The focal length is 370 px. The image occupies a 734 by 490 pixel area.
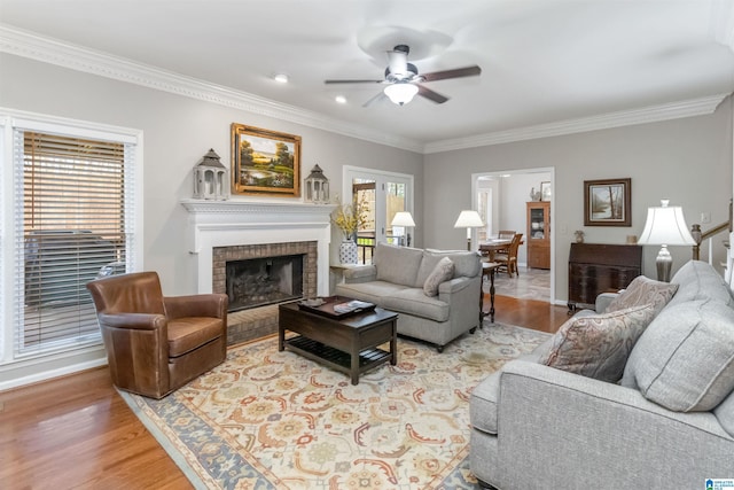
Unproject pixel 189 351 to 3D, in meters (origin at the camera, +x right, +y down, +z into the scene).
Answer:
(-1.36, 0.82, 2.81)

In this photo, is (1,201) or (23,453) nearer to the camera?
(23,453)

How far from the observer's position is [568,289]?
527cm

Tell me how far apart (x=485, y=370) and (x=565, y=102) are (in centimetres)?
338

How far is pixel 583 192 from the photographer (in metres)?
5.28

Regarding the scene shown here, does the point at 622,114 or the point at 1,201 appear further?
the point at 622,114

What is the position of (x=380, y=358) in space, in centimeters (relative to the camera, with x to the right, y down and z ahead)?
(11, 96, 310)

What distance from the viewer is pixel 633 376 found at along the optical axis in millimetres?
1474

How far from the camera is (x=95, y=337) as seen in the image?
10.7 feet

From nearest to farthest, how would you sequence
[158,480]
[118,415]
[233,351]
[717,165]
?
[158,480], [118,415], [233,351], [717,165]

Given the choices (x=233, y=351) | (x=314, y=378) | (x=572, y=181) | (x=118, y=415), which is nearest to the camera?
(x=118, y=415)

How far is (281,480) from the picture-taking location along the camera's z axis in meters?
1.82

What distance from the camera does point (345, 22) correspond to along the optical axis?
104 inches

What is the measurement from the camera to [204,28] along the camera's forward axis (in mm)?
2760

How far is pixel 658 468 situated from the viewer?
1259 mm

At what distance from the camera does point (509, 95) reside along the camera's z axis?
4.19m

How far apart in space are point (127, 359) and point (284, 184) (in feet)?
8.68

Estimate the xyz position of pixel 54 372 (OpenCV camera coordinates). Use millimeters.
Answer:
(-2596, 1057, 3045)

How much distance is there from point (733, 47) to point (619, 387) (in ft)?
8.92

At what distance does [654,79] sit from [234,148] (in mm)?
4492

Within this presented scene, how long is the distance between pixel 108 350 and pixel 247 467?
1.63 m

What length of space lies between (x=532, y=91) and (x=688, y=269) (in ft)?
8.19

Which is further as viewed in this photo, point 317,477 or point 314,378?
point 314,378
